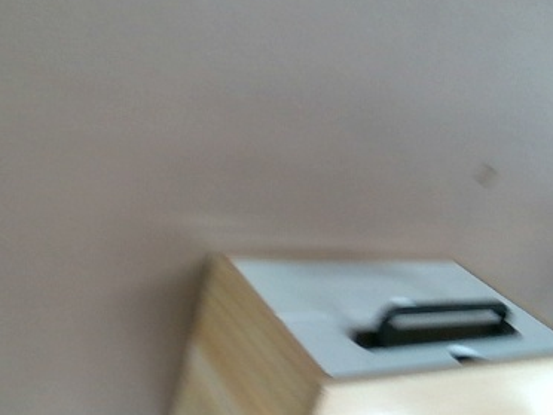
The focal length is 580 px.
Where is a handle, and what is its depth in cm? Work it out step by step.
Pixel: (437, 323)
Opposite edges: (431, 302), (434, 342)
Apparent size = √((434 - 431)² + (342 - 302)²) = 40 px
Real size ≈ 3.7 cm
Depth = focal length × real size / apparent size = 580 × 3.7 / 40 = 53.6 cm
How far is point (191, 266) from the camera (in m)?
0.572
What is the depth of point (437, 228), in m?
0.696
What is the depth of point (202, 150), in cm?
51.4
